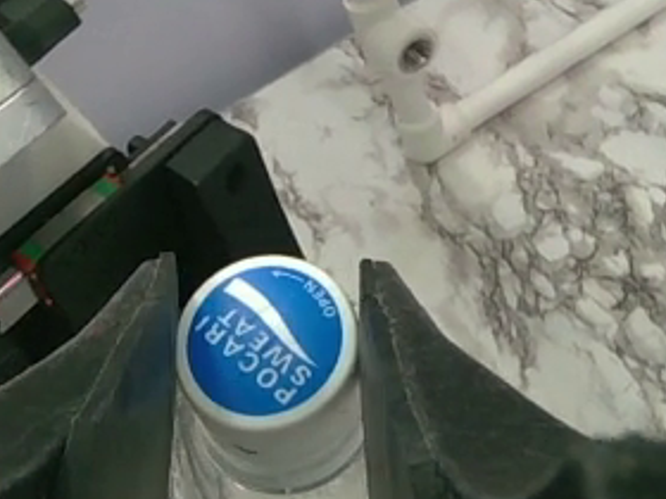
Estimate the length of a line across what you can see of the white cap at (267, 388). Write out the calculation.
Actual size ≈ 4.0 cm
Endpoints: (261, 258), (273, 488)
Size in the image = √((273 - 261)² + (488 - 258)²) = 230 px
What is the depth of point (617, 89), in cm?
71.9
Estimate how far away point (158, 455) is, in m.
0.124
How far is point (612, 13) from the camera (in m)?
0.734
